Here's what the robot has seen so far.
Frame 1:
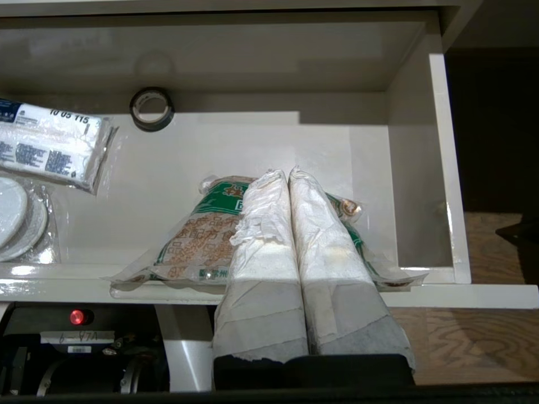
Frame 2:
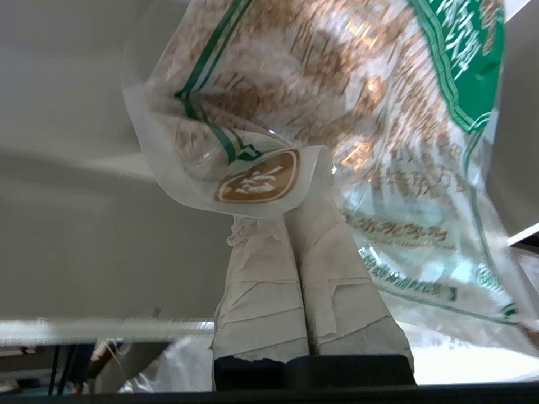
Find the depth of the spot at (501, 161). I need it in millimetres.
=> 282 mm
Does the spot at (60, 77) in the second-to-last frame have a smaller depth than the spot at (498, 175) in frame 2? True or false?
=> False
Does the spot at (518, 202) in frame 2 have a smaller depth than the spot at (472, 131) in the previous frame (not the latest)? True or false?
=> True
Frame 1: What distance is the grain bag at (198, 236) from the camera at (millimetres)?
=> 337 mm
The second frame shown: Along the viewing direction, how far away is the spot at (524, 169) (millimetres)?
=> 267 mm
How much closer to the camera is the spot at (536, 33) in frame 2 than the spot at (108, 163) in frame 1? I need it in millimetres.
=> 242 mm
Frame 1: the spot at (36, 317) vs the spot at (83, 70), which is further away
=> The spot at (36, 317)
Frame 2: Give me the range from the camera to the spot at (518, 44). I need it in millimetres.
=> 285 mm
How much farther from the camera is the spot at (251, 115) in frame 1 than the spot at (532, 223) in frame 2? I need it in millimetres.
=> 273 mm
